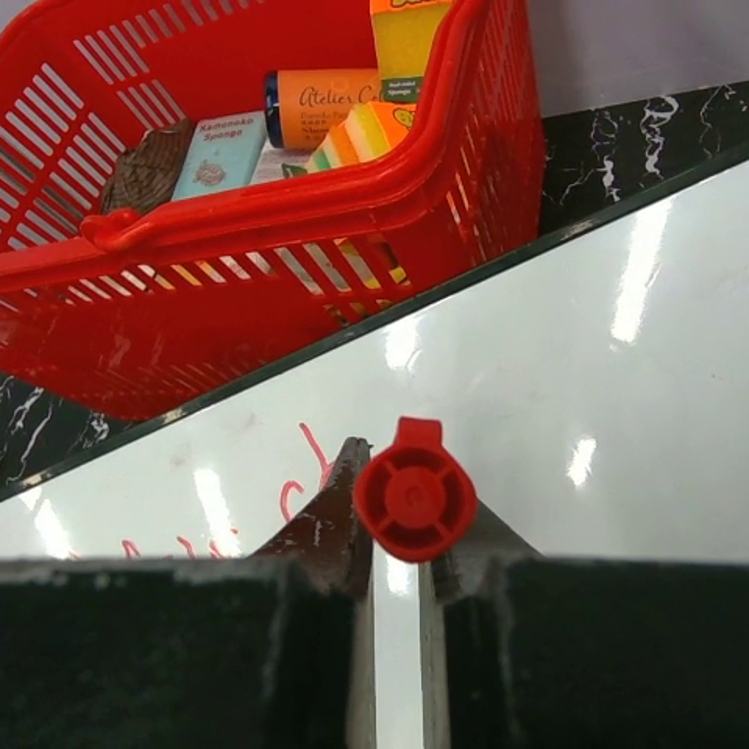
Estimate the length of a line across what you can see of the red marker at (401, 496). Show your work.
Real size ≈ 1.5 cm
Edge pixels: (360, 519), (459, 466)
Size in the image = √((459 - 360)² + (519 - 466)²) = 112 px
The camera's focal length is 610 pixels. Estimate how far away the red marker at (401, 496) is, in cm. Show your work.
Depth = focal length · real size / size in the image = 610 · 1.5 / 112 = 8.2 cm
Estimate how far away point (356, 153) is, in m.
0.41
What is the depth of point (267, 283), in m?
0.29
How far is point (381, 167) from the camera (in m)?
0.20
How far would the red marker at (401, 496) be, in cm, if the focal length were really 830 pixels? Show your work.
Depth = focal length · real size / size in the image = 830 · 1.5 / 112 = 11.1 cm
